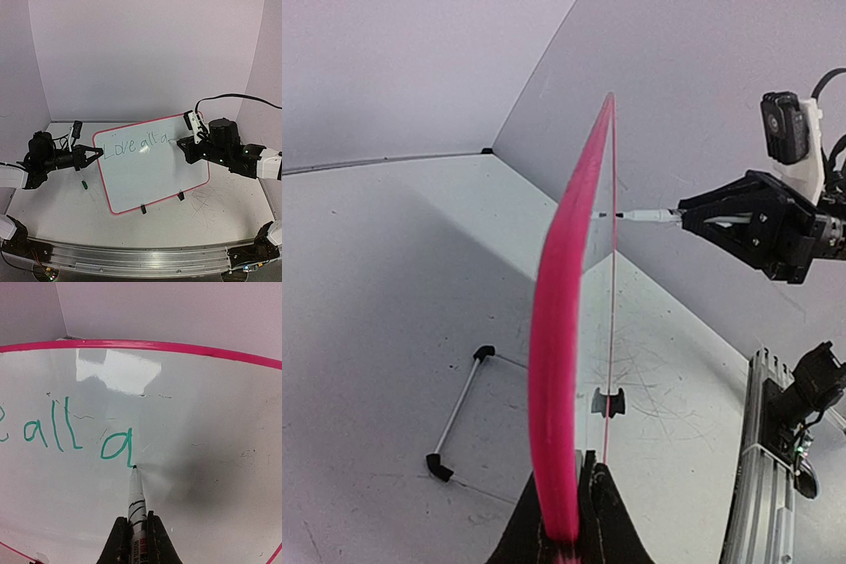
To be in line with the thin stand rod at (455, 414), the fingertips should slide 10.6 centimetres left.
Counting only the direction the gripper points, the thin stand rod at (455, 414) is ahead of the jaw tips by 18.4 centimetres.
